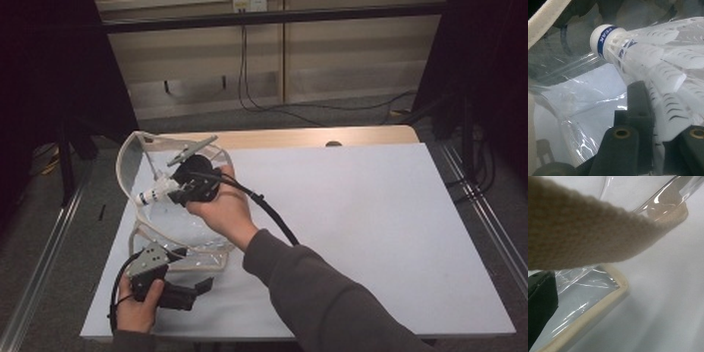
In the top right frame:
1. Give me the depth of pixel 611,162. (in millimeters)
roughly 58 millimeters
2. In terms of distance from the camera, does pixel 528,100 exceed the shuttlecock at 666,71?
yes
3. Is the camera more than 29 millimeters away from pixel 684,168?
yes
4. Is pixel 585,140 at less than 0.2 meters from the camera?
no
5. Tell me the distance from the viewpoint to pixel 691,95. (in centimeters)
roughly 9.9 centimeters
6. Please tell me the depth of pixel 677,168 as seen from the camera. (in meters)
roughly 0.072 meters
